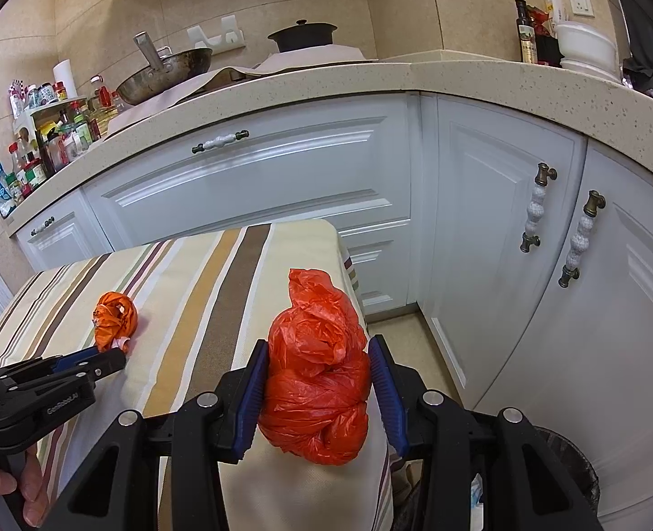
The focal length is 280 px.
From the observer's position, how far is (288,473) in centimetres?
10.9

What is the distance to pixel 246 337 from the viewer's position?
0.613 ft

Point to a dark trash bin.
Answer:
(579, 467)

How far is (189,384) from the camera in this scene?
0.158 m

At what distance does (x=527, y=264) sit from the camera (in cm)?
31.4

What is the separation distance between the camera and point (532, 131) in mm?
237

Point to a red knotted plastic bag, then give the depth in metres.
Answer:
(317, 375), 0.098 metres

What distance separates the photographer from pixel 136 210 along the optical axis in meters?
0.531

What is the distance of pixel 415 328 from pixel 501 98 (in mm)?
755

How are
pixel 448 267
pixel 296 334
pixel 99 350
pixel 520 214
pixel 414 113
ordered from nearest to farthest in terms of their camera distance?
pixel 296 334 < pixel 99 350 < pixel 520 214 < pixel 414 113 < pixel 448 267

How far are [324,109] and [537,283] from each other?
47.4 cm

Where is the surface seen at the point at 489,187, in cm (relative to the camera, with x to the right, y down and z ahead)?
(25.5, -12.4, 36.9)

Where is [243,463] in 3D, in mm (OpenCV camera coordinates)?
(-43, 103, 113)

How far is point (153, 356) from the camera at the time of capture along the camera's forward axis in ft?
0.587

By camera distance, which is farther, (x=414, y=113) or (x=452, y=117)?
(x=414, y=113)

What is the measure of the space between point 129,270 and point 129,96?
63.1cm

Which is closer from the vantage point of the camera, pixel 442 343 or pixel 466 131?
pixel 466 131

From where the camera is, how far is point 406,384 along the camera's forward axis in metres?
0.083

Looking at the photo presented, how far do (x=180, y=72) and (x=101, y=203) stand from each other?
1.302 ft
